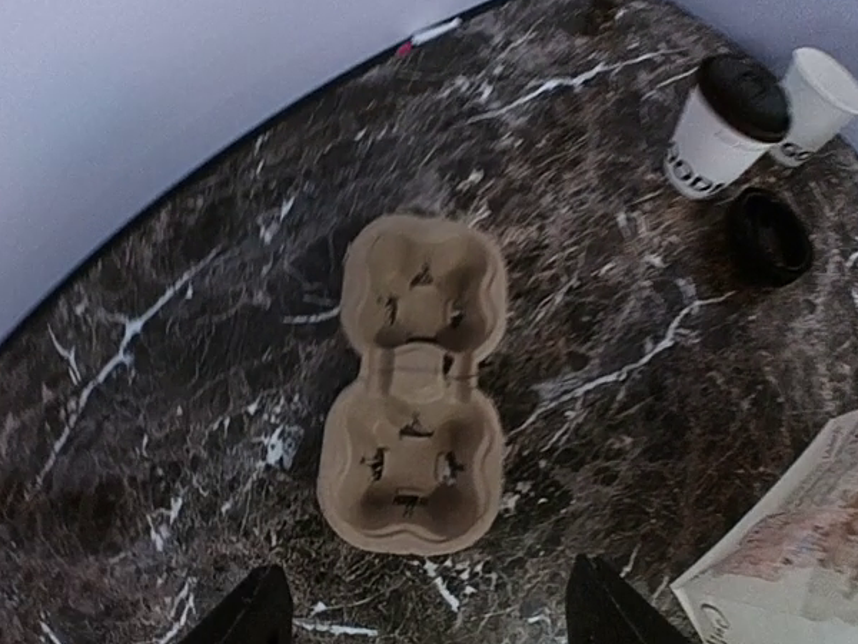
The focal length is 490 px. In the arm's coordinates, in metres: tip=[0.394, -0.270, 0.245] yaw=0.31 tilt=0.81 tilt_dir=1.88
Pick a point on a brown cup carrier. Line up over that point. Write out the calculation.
Brown cup carrier: pixel (412, 442)
Where the gripper would land: (429, 547)
Offset right in the picture ≈ -0.011 m
Offset up in the picture ≈ 0.068 m
Picture right, in the arm's axes = (cos(yaw), sin(yaw)) = (cos(0.31), sin(0.31)) = (0.952, 0.305)
Picture up, in the arm's axes = (-sin(yaw), cos(yaw)) = (-0.305, 0.952)
Move = offset right · picture right + offset up · picture up = -0.011 · (0.952, 0.305) + 0.068 · (-0.305, 0.952) = (-0.031, 0.061) m
Target = tip + move = (0.394, -0.270) + (-0.031, 0.061) = (0.363, -0.209) m
Length of the move = √((-0.031)² + 0.061²) = 0.068 m
Lined up to begin with (within 0.02 m)? 0.068 ≥ 0.02, so no
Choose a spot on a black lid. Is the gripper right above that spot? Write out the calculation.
Black lid: pixel (740, 88)
Where the gripper would land: (429, 547)
Offset right in the picture ≈ 0.236 m
Offset up in the picture ≈ 0.284 m
Picture right, in the arm's axes = (cos(yaw), sin(yaw)) = (cos(0.31), sin(0.31)) = (0.952, 0.305)
Picture up, in the arm's axes = (-sin(yaw), cos(yaw)) = (-0.305, 0.952)
Move = offset right · picture right + offset up · picture up = 0.236 · (0.952, 0.305) + 0.284 · (-0.305, 0.952) = (0.138, 0.342) m
Target = tip + move = (0.394, -0.270) + (0.138, 0.342) = (0.532, 0.072) m
Length of the move = √(0.138² + 0.342²) = 0.369 m
Lined up (within 0.02 m)? 0.369 ≥ 0.02, so no
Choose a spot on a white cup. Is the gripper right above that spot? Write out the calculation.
White cup: pixel (734, 119)
Where the gripper would land: (429, 547)
Offset right in the picture ≈ 0.226 m
Offset up in the picture ≈ 0.260 m
Picture right, in the arm's axes = (cos(yaw), sin(yaw)) = (cos(0.31), sin(0.31)) = (0.952, 0.305)
Picture up, in the arm's axes = (-sin(yaw), cos(yaw)) = (-0.305, 0.952)
Move = offset right · picture right + offset up · picture up = 0.226 · (0.952, 0.305) + 0.260 · (-0.305, 0.952) = (0.136, 0.316) m
Target = tip + move = (0.394, -0.270) + (0.136, 0.316) = (0.530, 0.046) m
Length of the move = √(0.136² + 0.316²) = 0.344 m
Lined up (within 0.02 m)? 0.344 ≥ 0.02, so no
